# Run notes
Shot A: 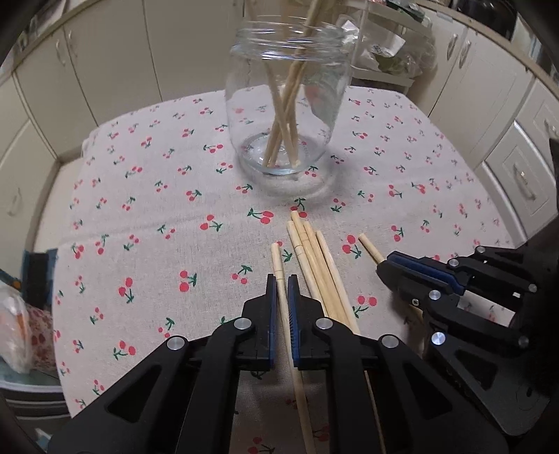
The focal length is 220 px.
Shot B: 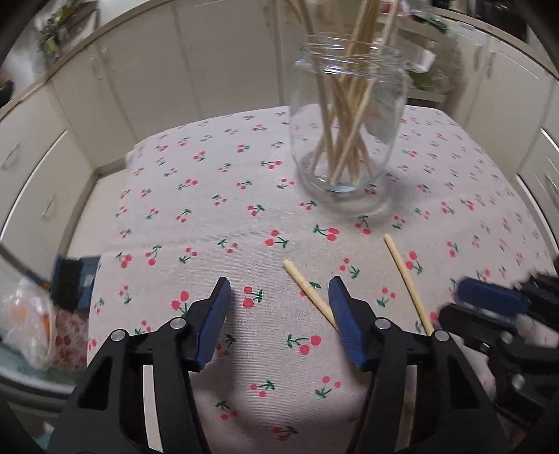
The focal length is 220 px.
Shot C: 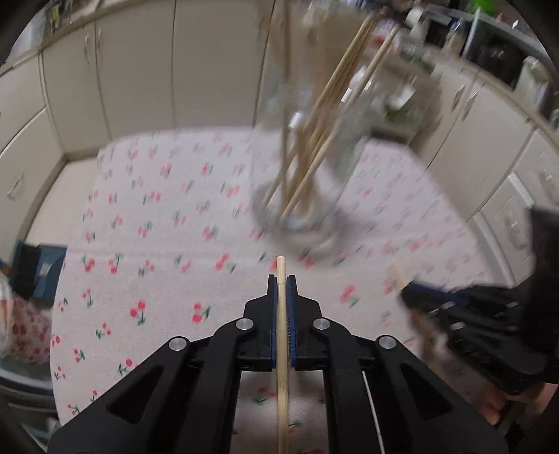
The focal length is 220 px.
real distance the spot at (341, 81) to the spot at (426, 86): 35 in
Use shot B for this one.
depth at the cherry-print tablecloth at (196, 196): 7 in
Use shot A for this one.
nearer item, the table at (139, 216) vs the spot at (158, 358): the spot at (158, 358)
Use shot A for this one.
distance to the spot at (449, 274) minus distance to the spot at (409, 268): -1 in
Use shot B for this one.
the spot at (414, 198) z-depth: 6 in
